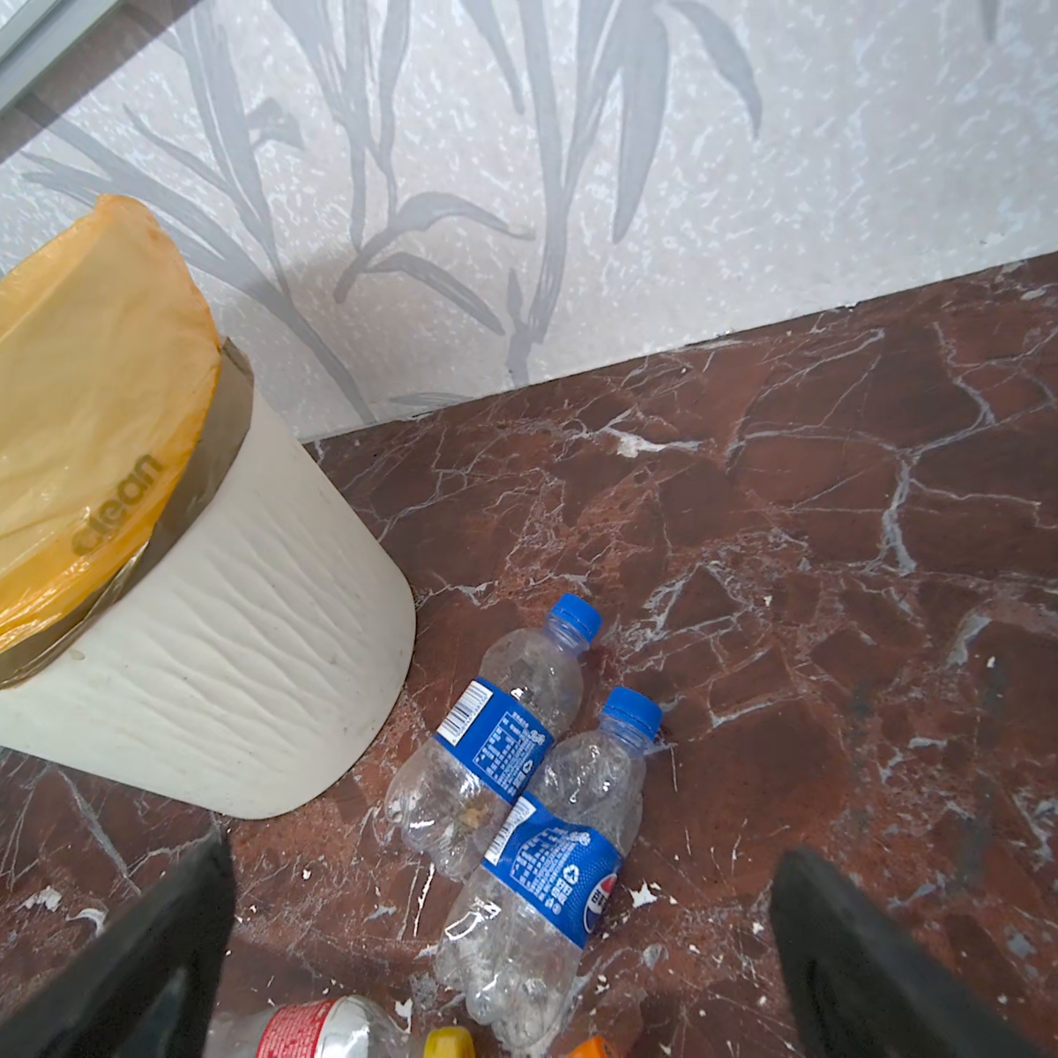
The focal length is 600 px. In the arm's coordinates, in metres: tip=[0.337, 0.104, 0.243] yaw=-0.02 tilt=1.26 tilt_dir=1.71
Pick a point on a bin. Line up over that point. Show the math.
Bin: at (219, 659)
Going straight down, the gripper lands at: (739, 1030)
Gap right in the picture ≈ -0.203 m
Gap up in the picture ≈ 0.144 m
Picture right, in the arm's axes = (cos(yaw), sin(yaw)) = (cos(-0.02), sin(-0.02)) = (1.000, -0.020)
Picture up, in the arm's axes = (-sin(yaw), cos(yaw)) = (0.020, 1.000)
Move = gap right × picture right + gap up × picture up = -0.203 × (1.000, -0.020) + 0.144 × (0.020, 1.000) = (-0.200, 0.148) m
Target = tip + move = (0.337, 0.104) + (-0.200, 0.148) = (0.137, 0.252) m
Distance to move = √((-0.200)² + 0.148²) = 0.249 m
Lined up before moving (within 0.02 m)? 0.249 ≥ 0.02, so no
